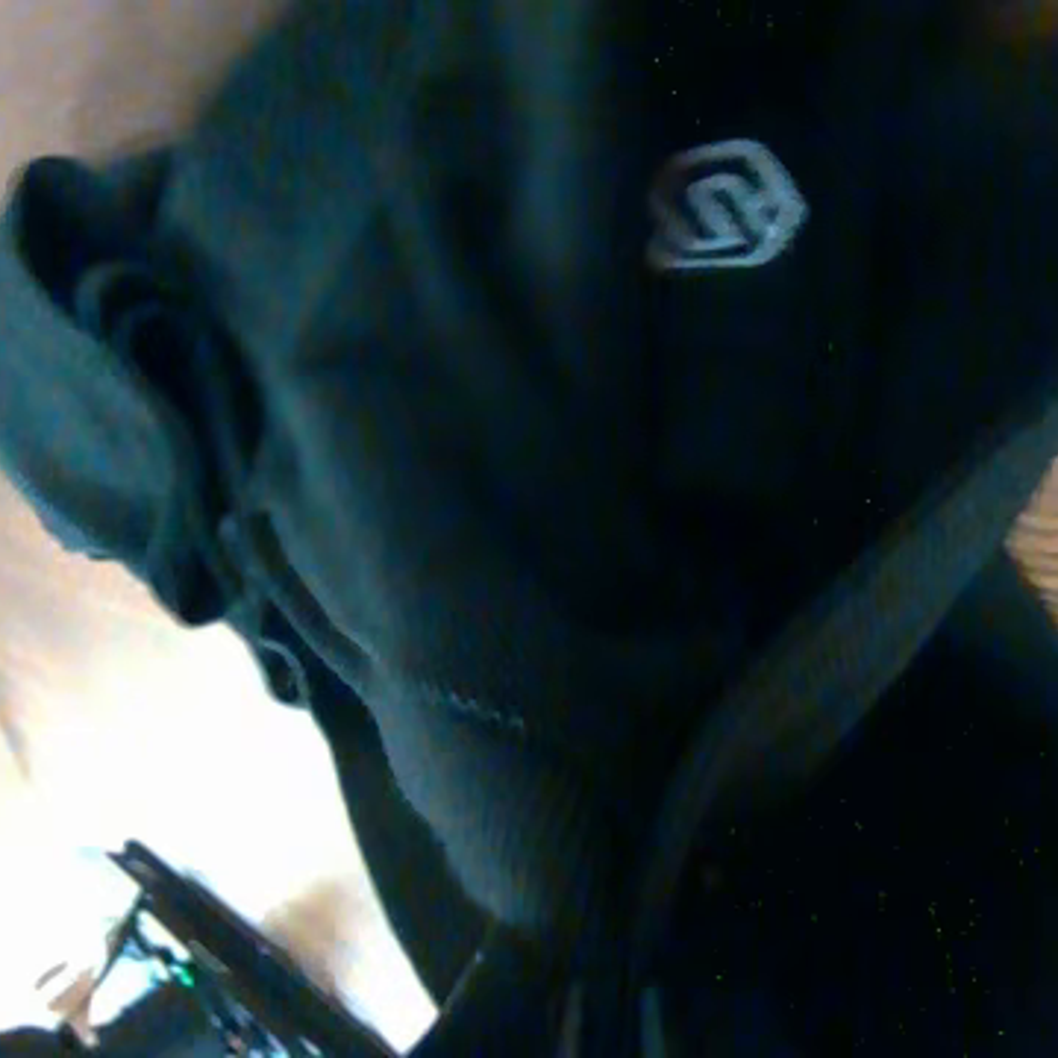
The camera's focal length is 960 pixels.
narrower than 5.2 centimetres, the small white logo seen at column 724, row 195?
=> yes
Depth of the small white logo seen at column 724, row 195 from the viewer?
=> 13.3 centimetres
